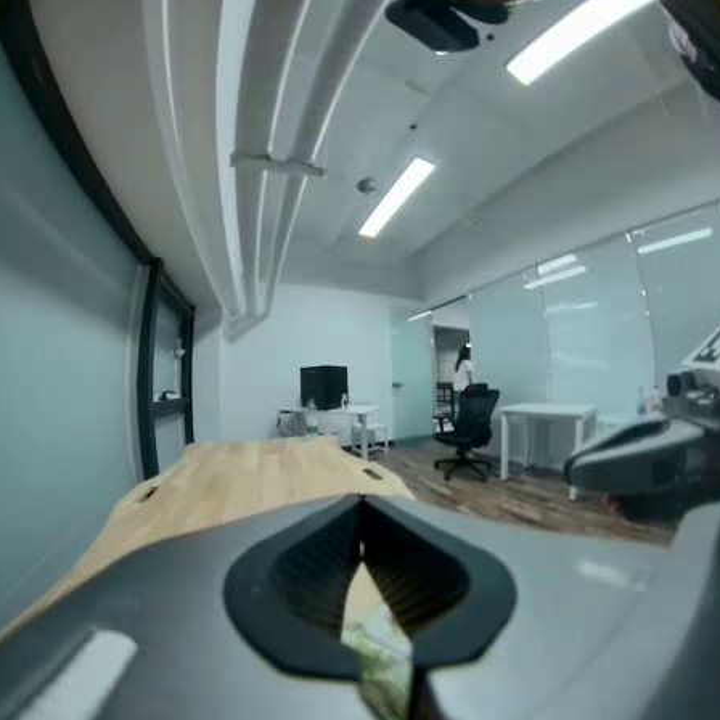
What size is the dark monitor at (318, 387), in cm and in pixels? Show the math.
Actual span ~ 53.9 cm
Opposite edges: (301, 387), (347, 387)
Span in the image = 347 - 301 = 46 px
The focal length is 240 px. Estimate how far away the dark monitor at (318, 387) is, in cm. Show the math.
Distance from the camera = focal length * actual span / span in the image = 240 * 53.9 / 46 = 281.2 cm
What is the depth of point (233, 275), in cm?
198.0
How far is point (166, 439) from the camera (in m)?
1.533
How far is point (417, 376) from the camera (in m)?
4.230
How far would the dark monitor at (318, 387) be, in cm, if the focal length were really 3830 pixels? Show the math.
Distance from the camera = focal length * actual span / span in the image = 3830 * 53.9 / 46 = 4487.8 cm
